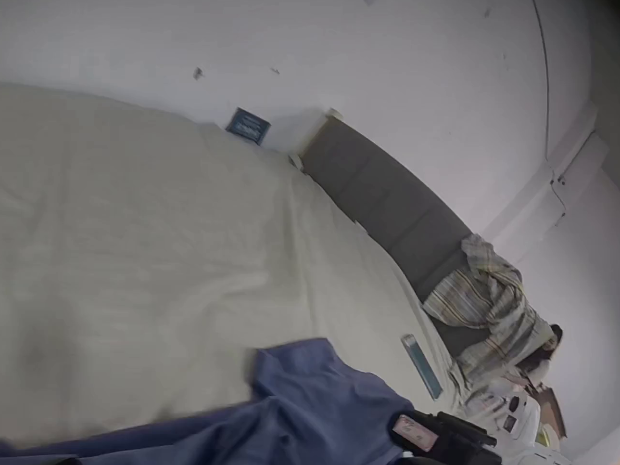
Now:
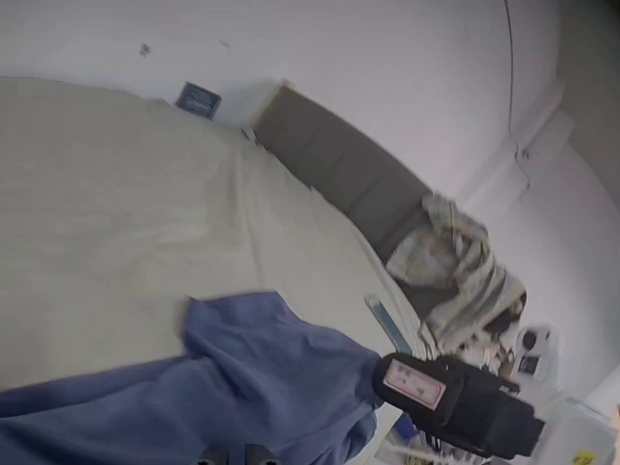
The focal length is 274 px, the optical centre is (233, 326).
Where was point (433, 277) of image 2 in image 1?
[467, 318]
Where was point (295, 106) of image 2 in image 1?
[343, 138]
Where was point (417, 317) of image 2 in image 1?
[449, 356]
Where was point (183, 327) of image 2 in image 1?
[252, 376]
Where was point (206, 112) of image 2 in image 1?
[255, 137]
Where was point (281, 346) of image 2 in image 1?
[331, 396]
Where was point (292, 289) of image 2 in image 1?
[339, 335]
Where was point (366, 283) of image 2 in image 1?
[404, 324]
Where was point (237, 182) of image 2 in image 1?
[290, 221]
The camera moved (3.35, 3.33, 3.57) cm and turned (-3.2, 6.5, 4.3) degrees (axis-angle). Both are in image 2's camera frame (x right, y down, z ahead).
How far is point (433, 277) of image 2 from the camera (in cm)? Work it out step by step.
Match in image 1: (467, 318)
Lens distortion: too large to triangulate
Estimated depth ~ 59.7 cm
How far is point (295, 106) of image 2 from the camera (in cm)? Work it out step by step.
Match in image 1: (343, 138)
Lens distortion: too large to triangulate
Estimated depth ~ 85.0 cm
